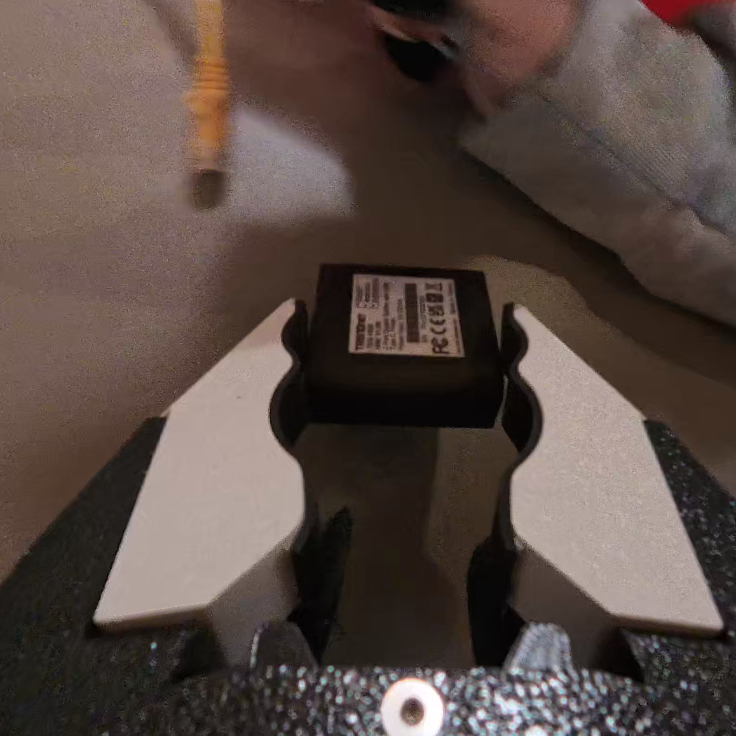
point (64, 609) camera depth: 66 mm
more distant: point (503, 534) or point (480, 563): Point (480, 563)
d(point (503, 534), point (713, 567)): 27 mm
viewer distance to point (592, 468): 80 mm
point (469, 483) depth value: 165 mm
point (316, 374) or point (713, 567) in front: Point (713, 567)
Distance (point (480, 563), point (64, 609)): 118 mm
